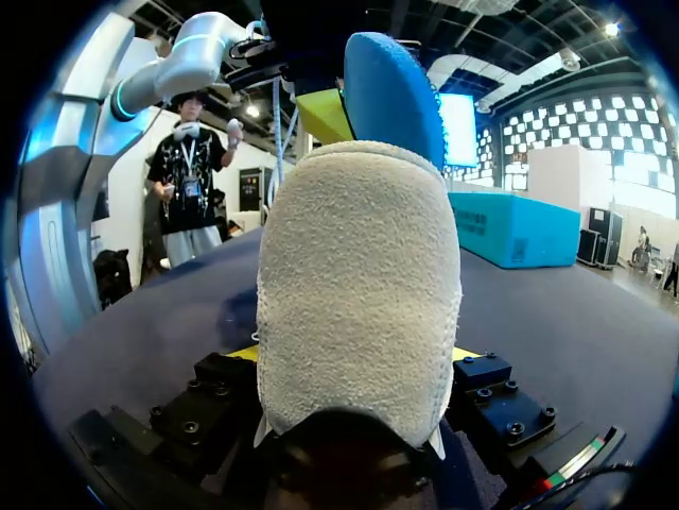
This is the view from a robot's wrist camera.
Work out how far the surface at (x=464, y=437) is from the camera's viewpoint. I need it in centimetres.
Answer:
8.2 centimetres.
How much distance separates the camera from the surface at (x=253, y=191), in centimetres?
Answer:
412.2 centimetres.
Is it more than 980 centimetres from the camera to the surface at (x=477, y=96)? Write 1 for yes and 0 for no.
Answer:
0
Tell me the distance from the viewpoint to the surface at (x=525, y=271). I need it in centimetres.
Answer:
34.0 centimetres.
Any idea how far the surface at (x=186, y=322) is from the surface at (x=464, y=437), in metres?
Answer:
0.254 metres.
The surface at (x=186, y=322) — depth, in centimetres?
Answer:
17.7 centimetres.
